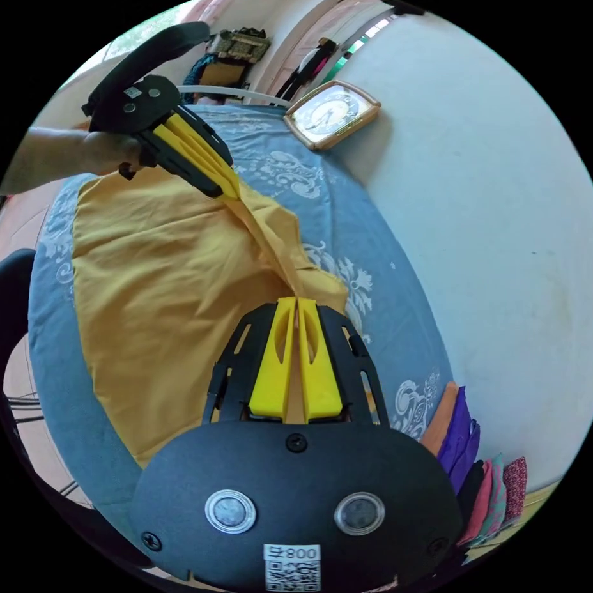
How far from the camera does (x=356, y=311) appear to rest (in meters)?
0.476

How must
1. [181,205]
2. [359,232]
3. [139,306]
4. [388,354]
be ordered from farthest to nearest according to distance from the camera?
[359,232] → [388,354] → [181,205] → [139,306]

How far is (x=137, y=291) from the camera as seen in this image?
0.793 ft

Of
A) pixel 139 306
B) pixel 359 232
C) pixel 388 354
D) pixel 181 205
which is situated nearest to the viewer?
pixel 139 306

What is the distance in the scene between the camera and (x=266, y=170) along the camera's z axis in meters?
0.551

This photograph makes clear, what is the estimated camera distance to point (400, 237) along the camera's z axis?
30.34 inches

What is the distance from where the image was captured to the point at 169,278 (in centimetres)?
27.9

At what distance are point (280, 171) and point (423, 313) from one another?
81.4 cm

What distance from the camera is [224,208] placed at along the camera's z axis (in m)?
0.373

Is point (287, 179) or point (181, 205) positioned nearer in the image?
point (181, 205)

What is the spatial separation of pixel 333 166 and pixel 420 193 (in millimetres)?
463

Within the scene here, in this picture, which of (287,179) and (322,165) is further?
(322,165)

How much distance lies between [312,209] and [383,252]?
0.330 meters

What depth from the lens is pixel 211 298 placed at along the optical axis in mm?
295

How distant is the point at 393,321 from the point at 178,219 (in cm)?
66.4

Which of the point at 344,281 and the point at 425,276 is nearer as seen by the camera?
the point at 344,281

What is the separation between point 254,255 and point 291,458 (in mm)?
335

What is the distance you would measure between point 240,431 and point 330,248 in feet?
1.731

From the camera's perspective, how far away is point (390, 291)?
23.08 inches

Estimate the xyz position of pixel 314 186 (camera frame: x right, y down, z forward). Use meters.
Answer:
(0.070, -0.435, 0.630)

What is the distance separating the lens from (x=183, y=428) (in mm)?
197

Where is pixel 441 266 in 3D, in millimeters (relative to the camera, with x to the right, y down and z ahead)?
(656, -143, 643)

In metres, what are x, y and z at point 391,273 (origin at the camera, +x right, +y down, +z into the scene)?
(0.364, -0.090, 0.628)
